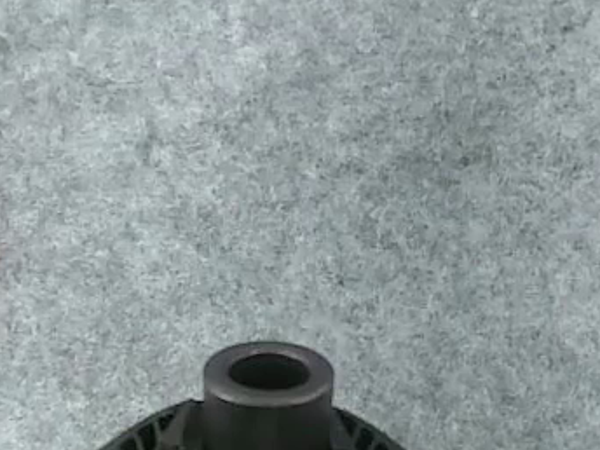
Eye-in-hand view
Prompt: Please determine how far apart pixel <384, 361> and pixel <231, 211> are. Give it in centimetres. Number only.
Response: 7.1

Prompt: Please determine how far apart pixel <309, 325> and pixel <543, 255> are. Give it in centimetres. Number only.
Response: 7.9

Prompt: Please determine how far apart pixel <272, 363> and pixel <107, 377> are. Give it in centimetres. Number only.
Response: 14.0

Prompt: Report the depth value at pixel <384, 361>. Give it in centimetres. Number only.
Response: 25.0

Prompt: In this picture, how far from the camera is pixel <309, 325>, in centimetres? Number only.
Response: 25.5

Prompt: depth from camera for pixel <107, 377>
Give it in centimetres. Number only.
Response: 25.7

